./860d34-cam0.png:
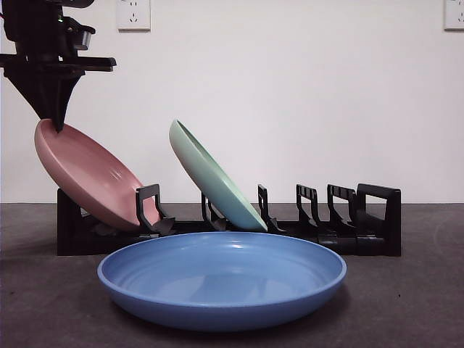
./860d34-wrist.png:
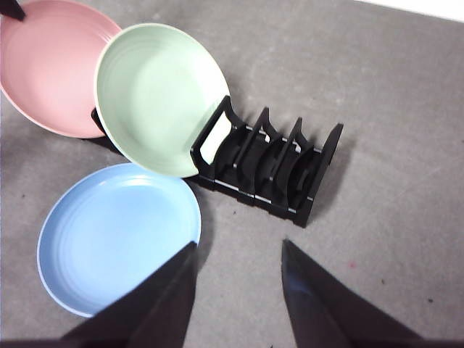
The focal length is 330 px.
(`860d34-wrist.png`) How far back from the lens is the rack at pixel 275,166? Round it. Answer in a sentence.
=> The camera sees the rack at pixel 275,166 at a depth of 15 inches.
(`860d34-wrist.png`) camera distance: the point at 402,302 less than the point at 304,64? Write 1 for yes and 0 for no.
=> 1
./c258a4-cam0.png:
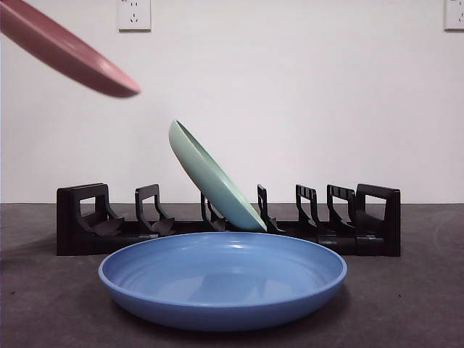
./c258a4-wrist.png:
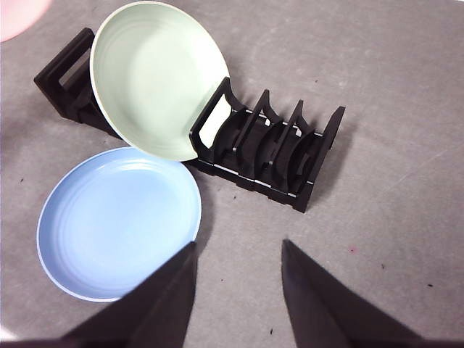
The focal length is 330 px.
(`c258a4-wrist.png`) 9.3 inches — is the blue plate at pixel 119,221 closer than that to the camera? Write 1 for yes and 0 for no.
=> 0
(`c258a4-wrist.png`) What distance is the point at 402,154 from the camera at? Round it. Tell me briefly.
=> The camera depth at the point at 402,154 is 18 inches.
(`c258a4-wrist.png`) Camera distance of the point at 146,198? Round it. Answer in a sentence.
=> The camera sees the point at 146,198 at a depth of 17 inches.
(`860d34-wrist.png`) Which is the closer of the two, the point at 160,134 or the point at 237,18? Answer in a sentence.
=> Of the two, the point at 160,134 and the point at 237,18, the one nearest the camera is the point at 160,134.
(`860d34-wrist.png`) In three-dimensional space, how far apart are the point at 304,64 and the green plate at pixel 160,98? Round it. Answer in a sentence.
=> The actual distance between the point at 304,64 and the green plate at pixel 160,98 is close to 11 inches.
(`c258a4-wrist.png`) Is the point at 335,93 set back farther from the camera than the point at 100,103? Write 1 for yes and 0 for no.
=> 1
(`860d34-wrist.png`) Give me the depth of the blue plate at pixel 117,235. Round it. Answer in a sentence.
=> The blue plate at pixel 117,235 appears at a camera distance of 17 inches.
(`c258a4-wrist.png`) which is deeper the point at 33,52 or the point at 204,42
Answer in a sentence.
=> Between the point at 204,42 and the point at 33,52, the one that lies farther from the camera is the point at 33,52.
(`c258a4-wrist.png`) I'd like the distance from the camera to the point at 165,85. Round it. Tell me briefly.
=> The point at 165,85 is at a depth of 18 inches.
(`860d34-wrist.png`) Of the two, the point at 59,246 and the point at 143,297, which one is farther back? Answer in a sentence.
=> Between the point at 143,297 and the point at 59,246, the one that lies farther from the camera is the point at 59,246.
